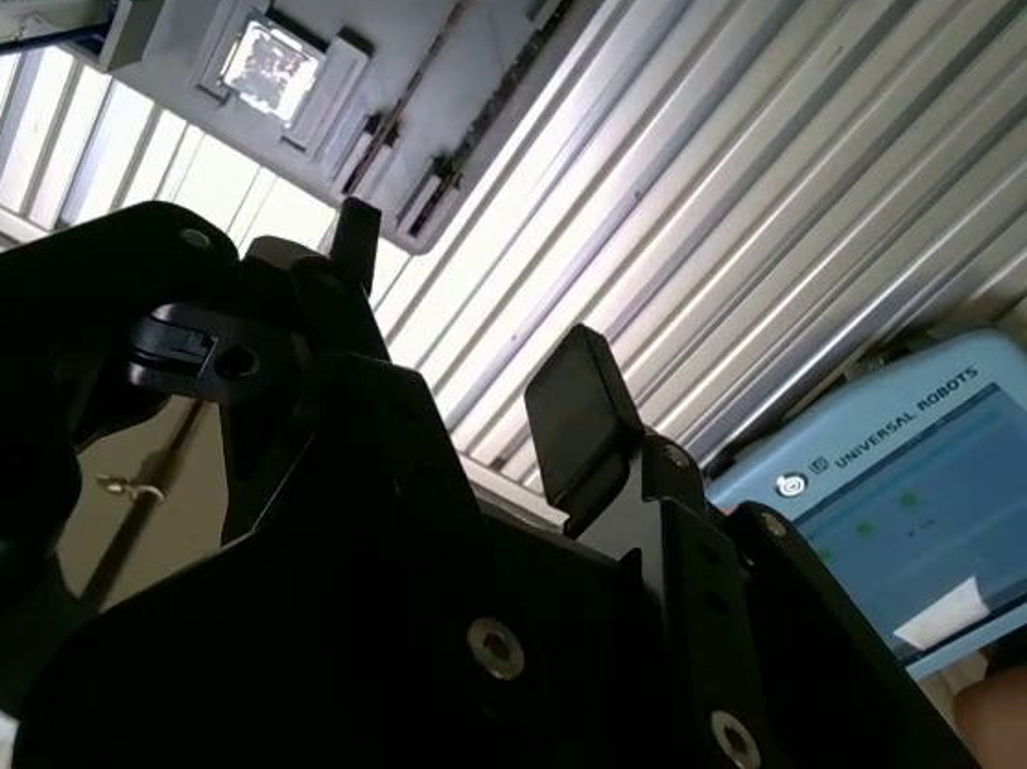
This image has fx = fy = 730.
Q1. What's the depth to the square silver processor chip seen at 271,69 (centimetres)? Round it. Number only.
A1. 32

Q2. Jaw opening for the square silver processor chip seen at 271,69 (centimetres)? Round it. Number only.
A2. 4

